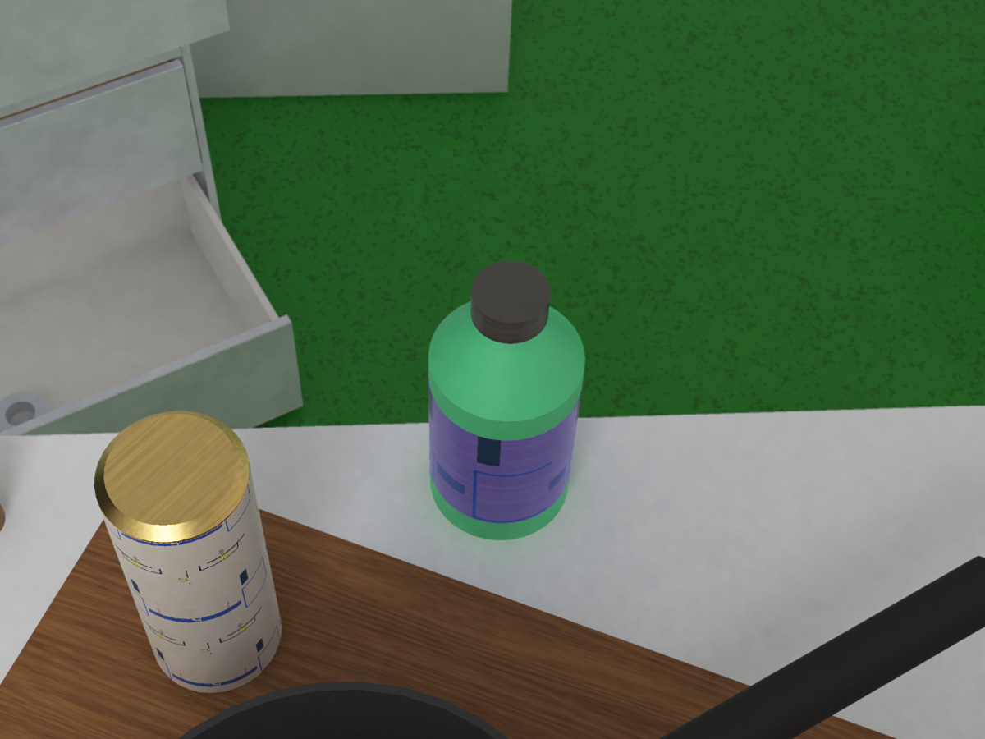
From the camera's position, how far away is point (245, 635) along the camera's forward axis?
565 millimetres

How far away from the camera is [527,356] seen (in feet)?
1.836

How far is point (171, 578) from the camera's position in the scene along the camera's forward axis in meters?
0.512

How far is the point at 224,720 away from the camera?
493mm

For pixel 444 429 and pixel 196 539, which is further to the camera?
pixel 444 429

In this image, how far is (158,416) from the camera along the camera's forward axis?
0.516 metres

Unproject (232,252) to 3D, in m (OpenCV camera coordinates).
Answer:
(-0.282, -0.127, 1.591)

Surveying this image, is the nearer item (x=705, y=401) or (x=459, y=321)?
(x=459, y=321)

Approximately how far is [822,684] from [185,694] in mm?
260

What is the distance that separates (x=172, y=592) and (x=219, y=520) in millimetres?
43

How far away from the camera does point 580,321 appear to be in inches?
67.66

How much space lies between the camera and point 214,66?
1.867 m

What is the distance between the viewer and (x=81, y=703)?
0.594 m

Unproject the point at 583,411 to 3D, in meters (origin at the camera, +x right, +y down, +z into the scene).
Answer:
(0.102, 0.047, 1.644)

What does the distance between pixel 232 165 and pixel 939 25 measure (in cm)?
99.3

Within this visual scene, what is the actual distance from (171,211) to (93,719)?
3.921 feet

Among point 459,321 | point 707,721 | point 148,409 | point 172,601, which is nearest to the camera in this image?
point 707,721

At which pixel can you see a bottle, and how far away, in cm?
[503,406], 56.5 cm
